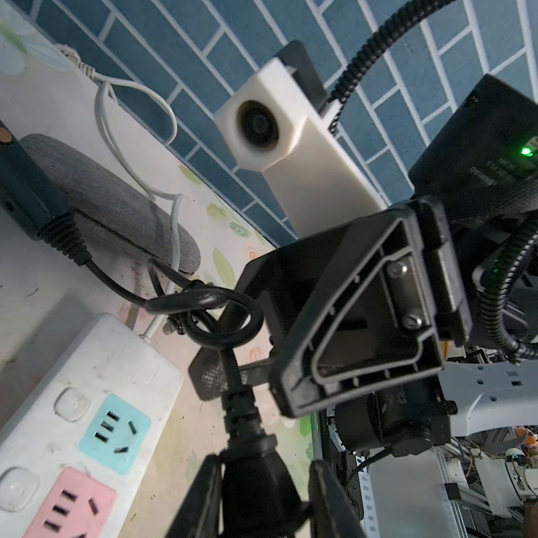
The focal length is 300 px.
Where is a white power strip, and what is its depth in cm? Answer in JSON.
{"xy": [56, 382], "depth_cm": 16.4}
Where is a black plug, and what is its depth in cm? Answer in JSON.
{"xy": [252, 458], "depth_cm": 9.0}
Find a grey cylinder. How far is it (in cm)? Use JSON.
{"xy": [98, 200], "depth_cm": 22.6}
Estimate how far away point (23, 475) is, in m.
0.14
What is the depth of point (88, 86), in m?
0.32
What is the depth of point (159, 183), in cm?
34.2
